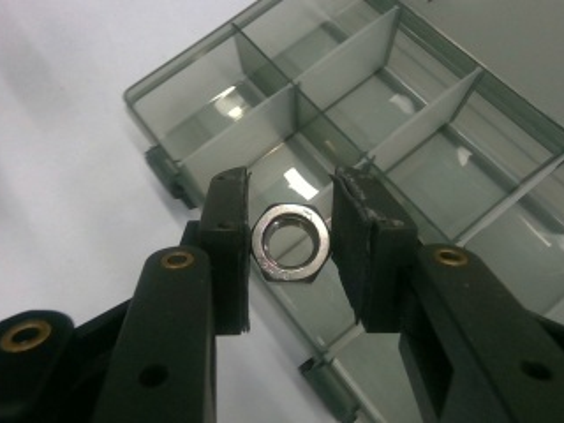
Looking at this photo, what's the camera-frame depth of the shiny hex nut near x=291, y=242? 18.5 cm.
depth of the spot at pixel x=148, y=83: 17.8 cm.
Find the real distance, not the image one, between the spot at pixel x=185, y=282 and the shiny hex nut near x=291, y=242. 12.1 cm.
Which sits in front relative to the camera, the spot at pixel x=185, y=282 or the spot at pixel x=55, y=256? The spot at pixel x=185, y=282.
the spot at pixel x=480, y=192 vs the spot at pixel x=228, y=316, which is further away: The spot at pixel x=480, y=192.
